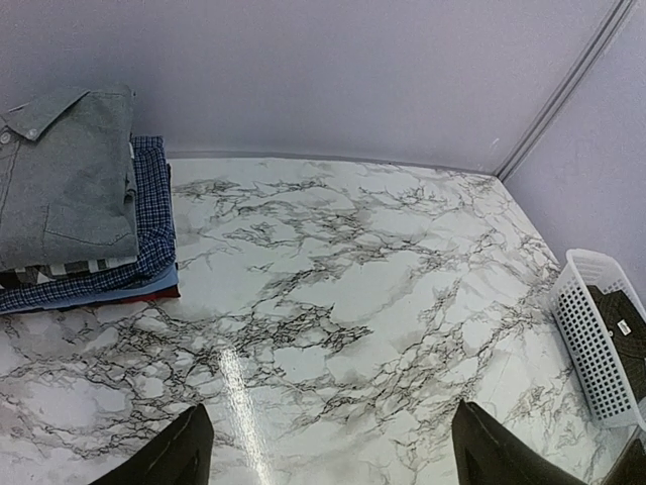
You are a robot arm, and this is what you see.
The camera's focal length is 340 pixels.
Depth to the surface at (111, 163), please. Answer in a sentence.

The image puts the surface at (111, 163) at a depth of 26.5 cm.

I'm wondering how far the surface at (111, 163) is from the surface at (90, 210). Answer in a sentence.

As the crow flies, the surface at (90, 210) to the surface at (111, 163) is 5.6 cm.

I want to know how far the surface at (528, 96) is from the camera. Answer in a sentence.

The surface at (528, 96) sits 64.1 cm from the camera.

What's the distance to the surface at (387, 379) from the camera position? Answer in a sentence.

The scene depth at the surface at (387, 379) is 36.7 cm.

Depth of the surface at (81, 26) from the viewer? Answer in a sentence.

The surface at (81, 26) is at a depth of 28.7 cm.

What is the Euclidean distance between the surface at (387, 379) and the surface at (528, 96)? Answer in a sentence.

Measured in 3D, the distance from the surface at (387, 379) to the surface at (528, 96) is 69.4 cm.

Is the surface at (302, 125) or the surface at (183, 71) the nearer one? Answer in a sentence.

Of the surface at (302, 125) and the surface at (183, 71), the shallower in depth is the surface at (183, 71).

